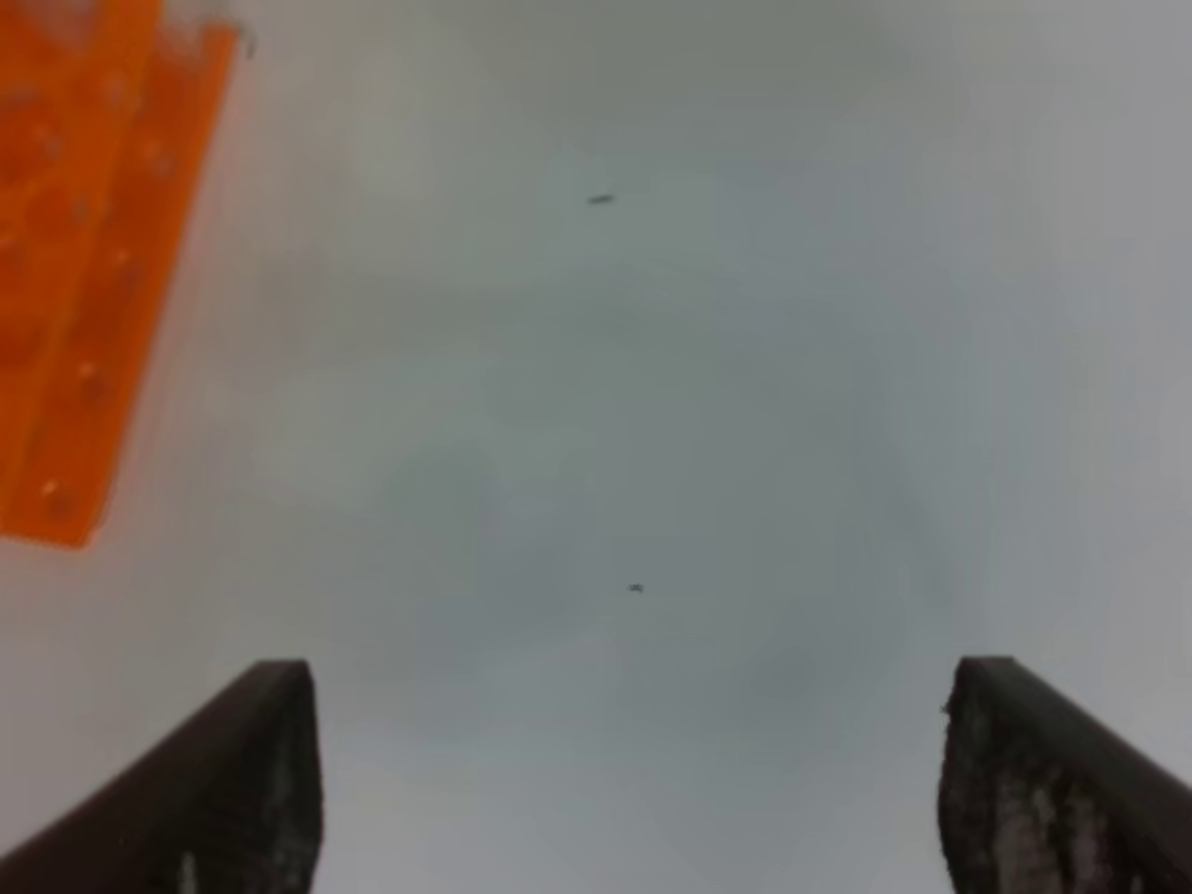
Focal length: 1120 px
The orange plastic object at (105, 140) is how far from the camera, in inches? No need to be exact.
12
